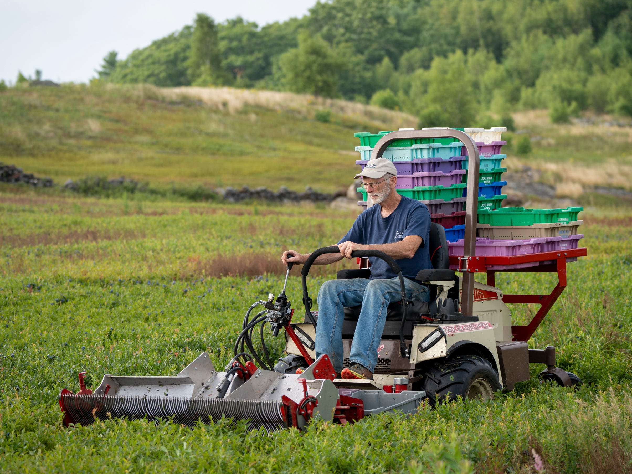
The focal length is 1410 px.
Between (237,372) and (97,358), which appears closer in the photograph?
(237,372)

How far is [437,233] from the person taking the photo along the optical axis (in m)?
13.2

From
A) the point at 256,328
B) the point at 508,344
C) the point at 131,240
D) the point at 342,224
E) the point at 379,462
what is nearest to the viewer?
the point at 379,462

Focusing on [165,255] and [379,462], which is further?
[165,255]

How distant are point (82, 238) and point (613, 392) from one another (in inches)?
901

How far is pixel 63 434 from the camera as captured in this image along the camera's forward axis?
10.5 metres

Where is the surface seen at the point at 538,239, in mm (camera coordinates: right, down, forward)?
(2171, 22, 13808)

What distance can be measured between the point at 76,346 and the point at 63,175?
50.4 m

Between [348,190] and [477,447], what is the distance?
5730 cm

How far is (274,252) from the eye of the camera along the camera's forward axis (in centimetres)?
2906

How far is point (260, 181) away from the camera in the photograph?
235 ft

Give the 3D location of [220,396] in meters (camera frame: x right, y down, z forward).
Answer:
(-0.72, 1.20, 10.68)

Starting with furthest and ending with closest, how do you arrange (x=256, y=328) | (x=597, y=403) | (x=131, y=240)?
(x=131, y=240) > (x=256, y=328) > (x=597, y=403)

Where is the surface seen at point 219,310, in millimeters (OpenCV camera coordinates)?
(-1384, 1062, 20265)

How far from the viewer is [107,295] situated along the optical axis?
2179cm

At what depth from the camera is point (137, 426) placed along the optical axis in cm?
1040

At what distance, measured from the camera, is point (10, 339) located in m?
16.9

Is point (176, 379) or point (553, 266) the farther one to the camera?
point (553, 266)

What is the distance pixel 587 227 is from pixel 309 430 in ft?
122

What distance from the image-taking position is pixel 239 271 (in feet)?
84.3

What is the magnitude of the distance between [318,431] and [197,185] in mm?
55113

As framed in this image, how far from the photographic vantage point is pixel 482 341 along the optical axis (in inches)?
496

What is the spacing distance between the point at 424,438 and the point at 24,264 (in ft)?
58.9
